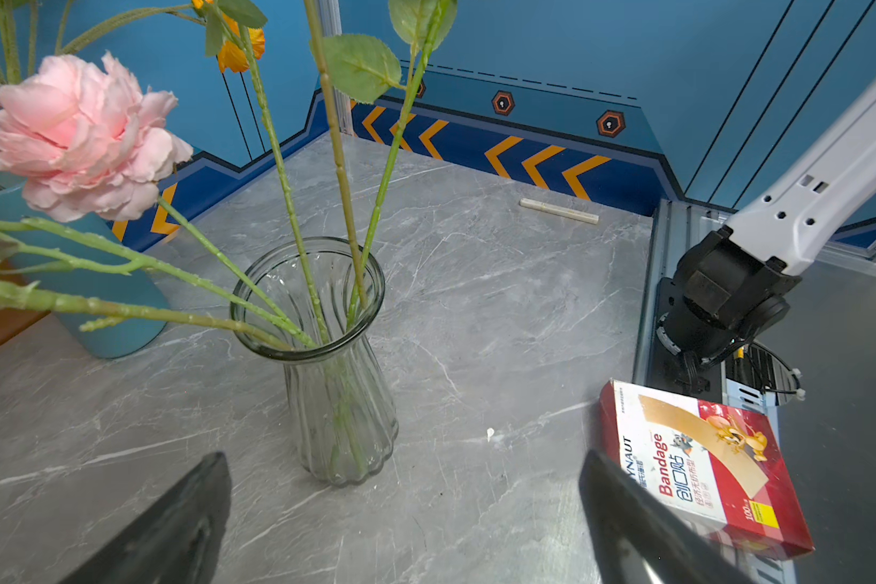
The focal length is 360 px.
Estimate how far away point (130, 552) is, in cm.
6.2
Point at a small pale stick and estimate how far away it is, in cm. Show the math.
Position in the image: (559, 212)
Endpoints: (519, 201), (598, 221)
Size in the image = sqrt((598 - 519)^2 + (221 - 201)^2) = 81 px
Real size: about 13.6 cm
Depth = focal length * real size / size in the image = 360 * 13.6 / 81 = 60.4 cm
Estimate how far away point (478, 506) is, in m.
0.337
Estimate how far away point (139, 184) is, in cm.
17.7
